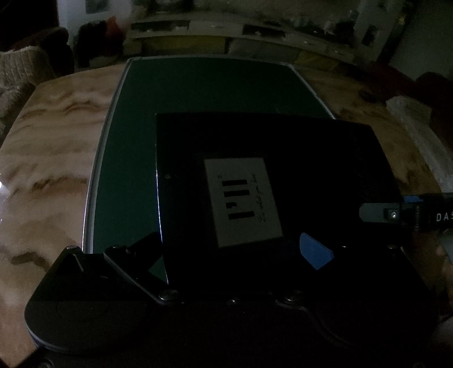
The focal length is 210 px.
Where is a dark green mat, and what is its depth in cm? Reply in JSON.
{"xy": [175, 93], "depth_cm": 44.9}
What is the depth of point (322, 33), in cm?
160.3
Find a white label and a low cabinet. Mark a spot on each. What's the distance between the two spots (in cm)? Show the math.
White label: pixel (243, 201), depth ~ 14.3 cm
Low cabinet: pixel (198, 37), depth ~ 143.7 cm
Gap across the image ~ 124.4 cm
Depth gap = 143.7 - 14.3 = 129.4 cm
Distance = sqrt(gap across the image**2 + depth gap**2) = sqrt(124.4**2 + 129.4**2) = 179.5 cm
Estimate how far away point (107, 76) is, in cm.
48.3
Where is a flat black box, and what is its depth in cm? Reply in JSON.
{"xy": [269, 175], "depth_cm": 15.6}
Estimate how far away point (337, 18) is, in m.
1.555
